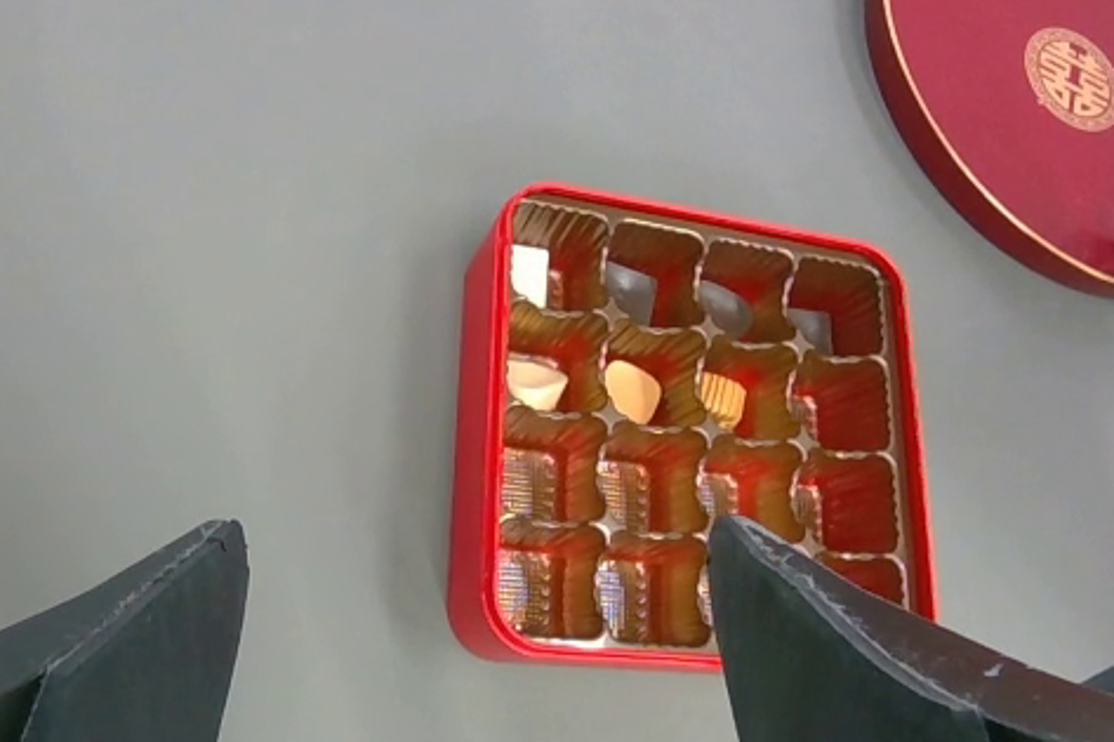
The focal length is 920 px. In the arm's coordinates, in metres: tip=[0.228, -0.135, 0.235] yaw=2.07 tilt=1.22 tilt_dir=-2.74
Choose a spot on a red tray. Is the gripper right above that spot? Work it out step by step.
Red tray: pixel (474, 469)
Spot straight below the gripper: (330, 656)
Error right in the image ≈ 0.047 m
Error up in the image ≈ 0.068 m
Image right, in the arm's axes = (cos(yaw), sin(yaw)) = (cos(2.07), sin(2.07)) = (-0.479, 0.878)
Image up, in the arm's axes = (-sin(yaw), cos(yaw)) = (-0.878, -0.479)
Move = error right × image right + error up × image up = 0.047 × (-0.479, 0.878) + 0.068 × (-0.878, -0.479) = (-0.082, 0.009) m
Goal = tip + move = (0.228, -0.135) + (-0.082, 0.009) = (0.146, -0.126) m
Distance to move = √((-0.082)² + 0.009²) = 0.082 m
Lined up (within 0.02 m)? 0.082 ≥ 0.02, so no
